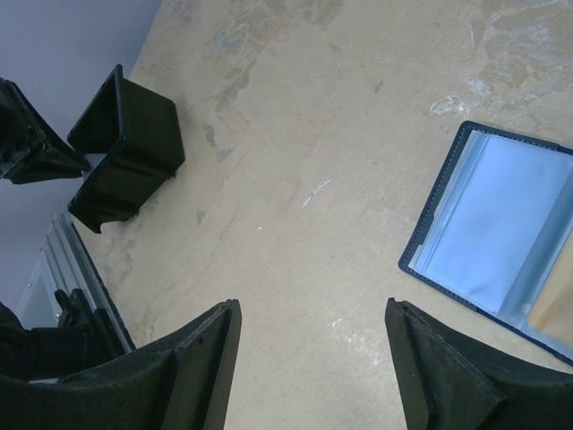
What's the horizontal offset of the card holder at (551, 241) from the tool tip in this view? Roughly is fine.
Should be 13cm to the right.

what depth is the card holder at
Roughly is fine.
Somewhere near 21cm.

